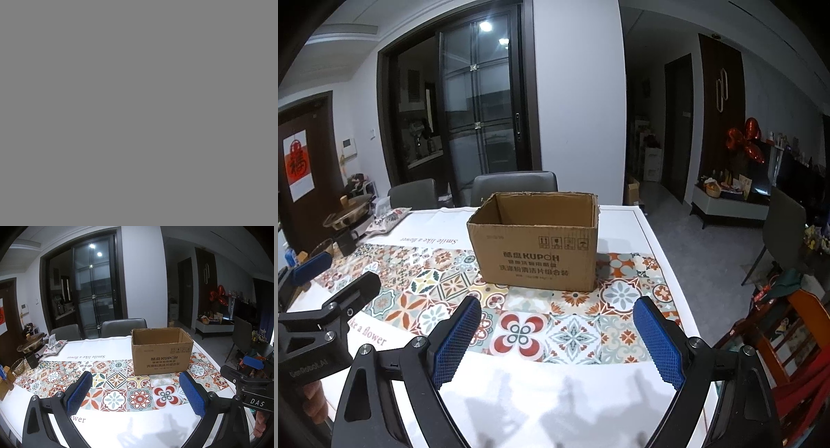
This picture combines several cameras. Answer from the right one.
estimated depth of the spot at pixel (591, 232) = 32.9 cm.
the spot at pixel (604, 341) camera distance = 31.3 cm.
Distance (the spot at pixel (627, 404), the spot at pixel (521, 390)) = 15.2 cm.
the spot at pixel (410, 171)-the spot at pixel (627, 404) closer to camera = The spot at pixel (627, 404).
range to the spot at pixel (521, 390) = 24.5 cm.
